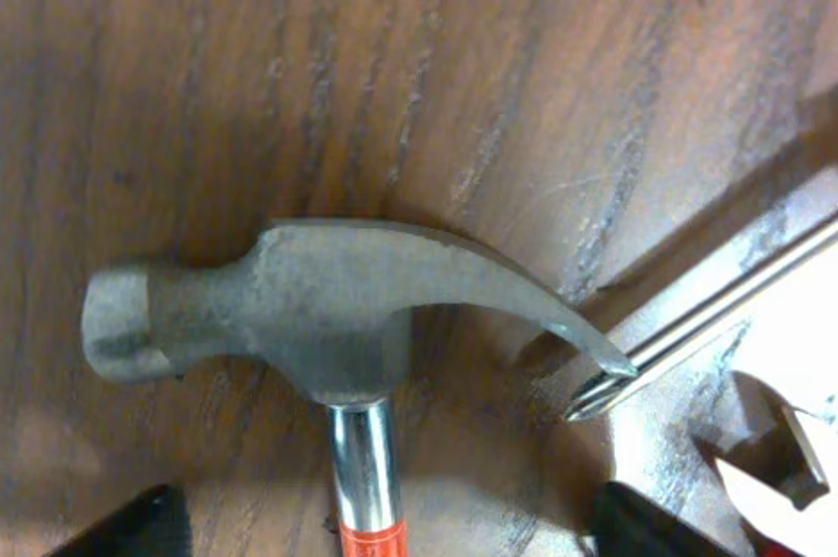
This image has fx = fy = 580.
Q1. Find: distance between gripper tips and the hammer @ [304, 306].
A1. around 45 mm

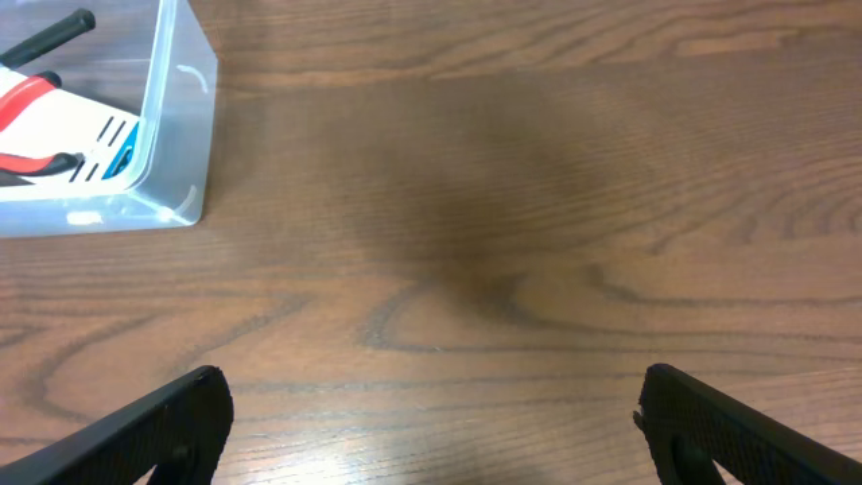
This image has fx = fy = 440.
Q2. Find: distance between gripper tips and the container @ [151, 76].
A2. around 277 mm

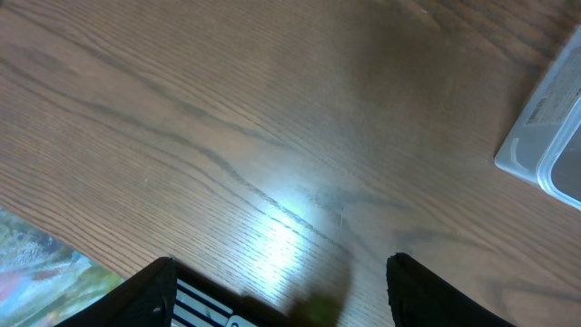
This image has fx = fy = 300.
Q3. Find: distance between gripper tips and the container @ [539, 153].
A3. around 238 mm

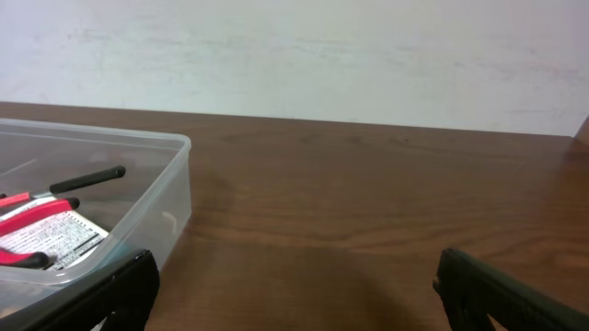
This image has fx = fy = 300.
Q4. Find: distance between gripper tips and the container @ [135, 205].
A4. around 176 mm

